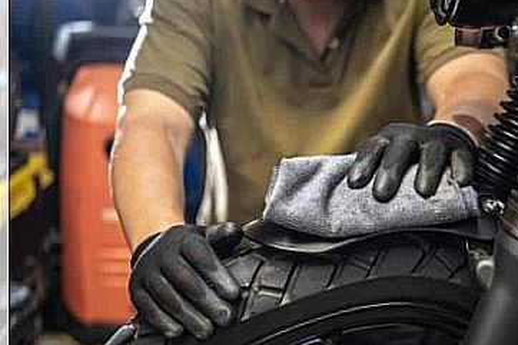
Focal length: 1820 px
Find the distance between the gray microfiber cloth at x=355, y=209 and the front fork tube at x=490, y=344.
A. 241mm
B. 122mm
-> A. 241mm
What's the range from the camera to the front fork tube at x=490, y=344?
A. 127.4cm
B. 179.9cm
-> B. 179.9cm
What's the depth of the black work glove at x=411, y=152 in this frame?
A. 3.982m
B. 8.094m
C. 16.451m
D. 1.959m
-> D. 1.959m
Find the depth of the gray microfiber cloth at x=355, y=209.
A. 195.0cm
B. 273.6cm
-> A. 195.0cm
